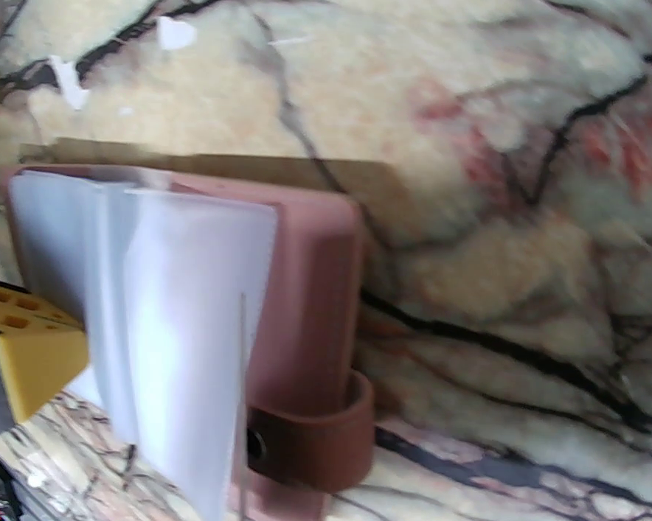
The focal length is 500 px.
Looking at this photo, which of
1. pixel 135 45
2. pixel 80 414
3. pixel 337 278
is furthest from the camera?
pixel 80 414

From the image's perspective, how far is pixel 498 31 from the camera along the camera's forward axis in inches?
3.47

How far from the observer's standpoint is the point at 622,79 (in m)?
0.08

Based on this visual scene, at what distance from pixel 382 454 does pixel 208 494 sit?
0.05 m

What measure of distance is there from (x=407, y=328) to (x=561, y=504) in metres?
0.06

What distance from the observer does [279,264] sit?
0.358 feet

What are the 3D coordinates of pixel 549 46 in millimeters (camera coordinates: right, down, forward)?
(46, -42, 84)

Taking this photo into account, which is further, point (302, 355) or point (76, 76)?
point (76, 76)

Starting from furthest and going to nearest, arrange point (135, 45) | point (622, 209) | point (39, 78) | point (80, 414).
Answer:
1. point (80, 414)
2. point (39, 78)
3. point (135, 45)
4. point (622, 209)

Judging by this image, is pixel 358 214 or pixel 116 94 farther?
pixel 116 94

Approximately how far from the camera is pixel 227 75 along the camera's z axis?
0.12 metres

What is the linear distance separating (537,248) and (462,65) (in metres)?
0.04

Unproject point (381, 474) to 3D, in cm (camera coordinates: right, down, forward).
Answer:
(1.7, 5.8, 12.7)

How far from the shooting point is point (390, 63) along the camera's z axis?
0.332 ft

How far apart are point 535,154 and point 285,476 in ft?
0.29

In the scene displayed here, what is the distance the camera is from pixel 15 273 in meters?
0.21

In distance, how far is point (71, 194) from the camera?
14.9 cm

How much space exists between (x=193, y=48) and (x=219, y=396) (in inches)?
3.72

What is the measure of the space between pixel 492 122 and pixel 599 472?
0.08m

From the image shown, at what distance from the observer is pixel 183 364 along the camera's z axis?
129 millimetres

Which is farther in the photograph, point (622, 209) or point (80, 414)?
point (80, 414)

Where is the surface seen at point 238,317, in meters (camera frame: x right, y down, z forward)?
(-0.020, 0.013, 0.113)

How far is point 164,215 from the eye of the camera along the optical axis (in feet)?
0.42
